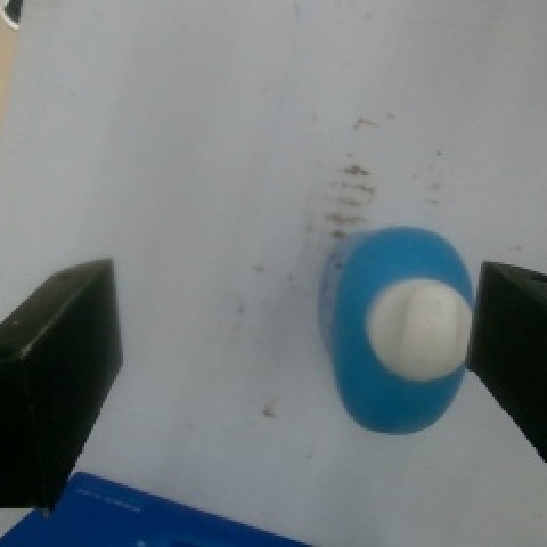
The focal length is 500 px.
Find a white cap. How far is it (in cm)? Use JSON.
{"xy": [418, 317], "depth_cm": 15.0}
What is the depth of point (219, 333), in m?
0.35
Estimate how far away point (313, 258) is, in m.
0.34
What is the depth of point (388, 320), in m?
0.16
